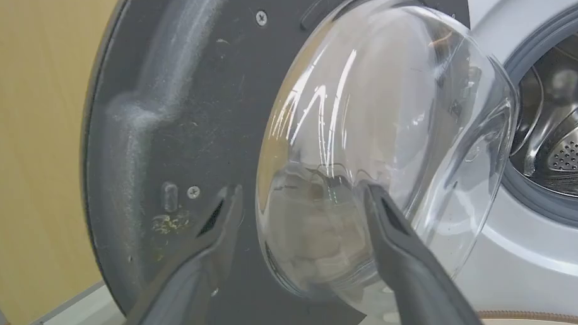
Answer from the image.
<question>Can you tell how much farther the camera is from point (481, 152) than from point (402, 112)? Reply in plain English.</question>
<answer>From the viewpoint, point (481, 152) is farther than point (402, 112) by approximately 47 millimetres.</answer>
<question>Tell me the distance from the viewpoint to the door at (172, 115). Reply in plain English.</question>
<answer>From the viewpoint of this photo, the door at (172, 115) is 163 millimetres away.</answer>
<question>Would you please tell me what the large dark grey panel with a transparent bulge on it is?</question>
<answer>It appears to be the open door of a front-loading washing machine or dryer.</answer>
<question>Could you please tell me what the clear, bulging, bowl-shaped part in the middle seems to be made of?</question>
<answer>Glass or clear plastic</answer>
<question>The door at (172, 115) and point (402, 112): distance? Reply in plain English.</question>
<answer>The direct distance between the door at (172, 115) and point (402, 112) works out to 155 millimetres.</answer>
<question>Can you estimate how far point (419, 132) is from point (404, 187)? Reply in plain English.</question>
<answer>Measured point to point, point (404, 187) and point (419, 132) are 44 millimetres apart.</answer>
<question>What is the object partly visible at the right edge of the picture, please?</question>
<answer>A metal washing machine drum</answer>
